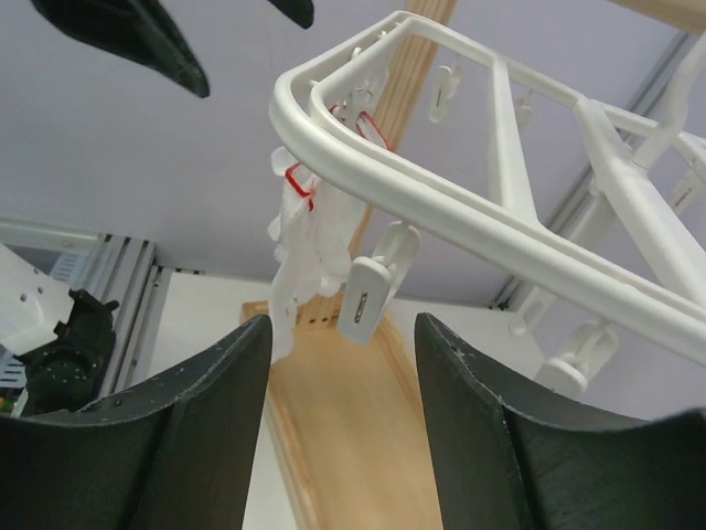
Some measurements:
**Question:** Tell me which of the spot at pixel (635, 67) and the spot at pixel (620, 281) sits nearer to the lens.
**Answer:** the spot at pixel (620, 281)

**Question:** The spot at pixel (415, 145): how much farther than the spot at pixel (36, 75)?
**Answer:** roughly 0.147 m

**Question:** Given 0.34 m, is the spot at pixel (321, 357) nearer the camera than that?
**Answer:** nope

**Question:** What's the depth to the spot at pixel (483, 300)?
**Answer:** roughly 0.980 m

